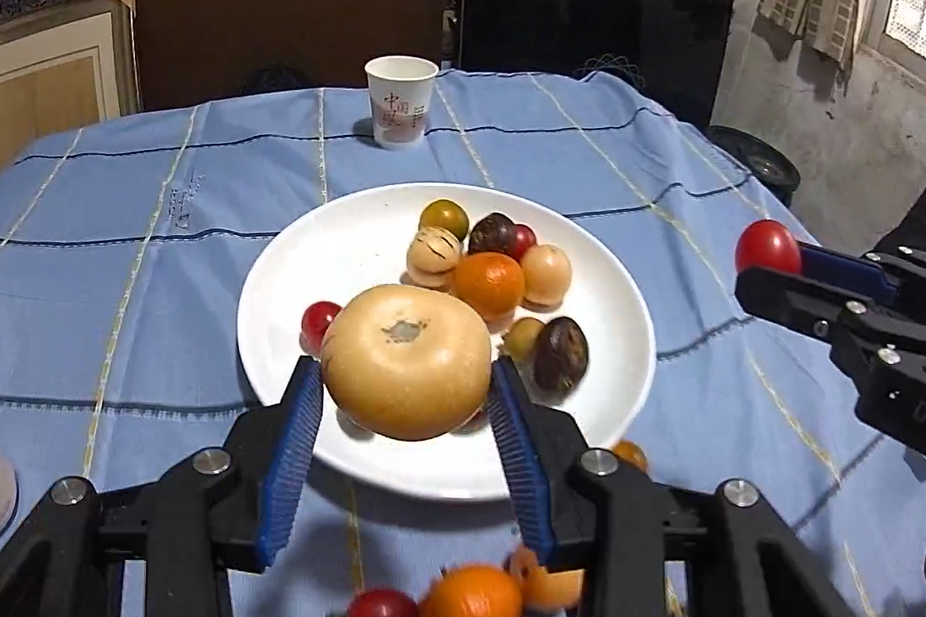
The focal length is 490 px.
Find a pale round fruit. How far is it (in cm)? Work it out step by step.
Position in the image: (403, 355)
Edge pixels: (323, 345), (489, 381)
Apparent size = sqrt((489 - 323)**2 + (381 - 345)**2) = 170 px
Physical size ~ 4.1 cm
Distance = focal length * physical size / apparent size = 490 * 4.1 / 170 = 11.8 cm
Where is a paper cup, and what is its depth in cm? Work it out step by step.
Position in the image: (399, 82)
Edge pixels: (370, 102), (430, 102)
Apparent size = 430 - 370 = 60 px
Physical size ~ 5.9 cm
Distance = focal length * physical size / apparent size = 490 * 5.9 / 60 = 48.2 cm
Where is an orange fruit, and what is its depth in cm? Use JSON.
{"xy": [470, 606], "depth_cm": 15.6}
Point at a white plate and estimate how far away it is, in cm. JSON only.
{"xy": [346, 247], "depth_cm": 35.4}
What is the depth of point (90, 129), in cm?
51.5
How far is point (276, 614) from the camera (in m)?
0.18
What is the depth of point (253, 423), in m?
0.09
